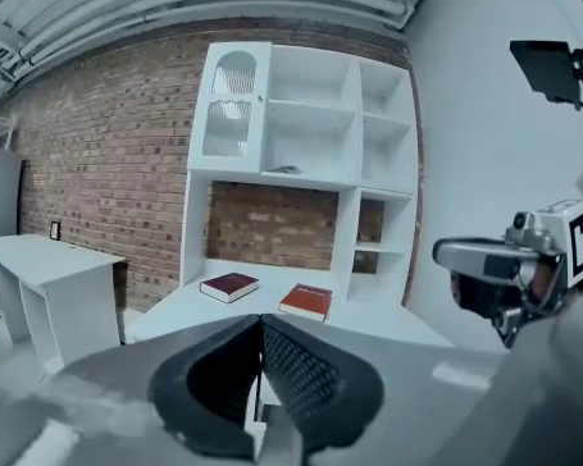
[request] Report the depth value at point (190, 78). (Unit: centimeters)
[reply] 88.0 centimeters
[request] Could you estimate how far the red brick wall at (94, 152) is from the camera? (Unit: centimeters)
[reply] 83.4 centimeters
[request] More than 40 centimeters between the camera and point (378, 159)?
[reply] yes
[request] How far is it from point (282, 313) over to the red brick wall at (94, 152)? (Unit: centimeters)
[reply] 156.4 centimeters
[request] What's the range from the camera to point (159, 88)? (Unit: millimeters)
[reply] 857 millimeters
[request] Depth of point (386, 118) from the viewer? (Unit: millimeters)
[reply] 756 millimeters
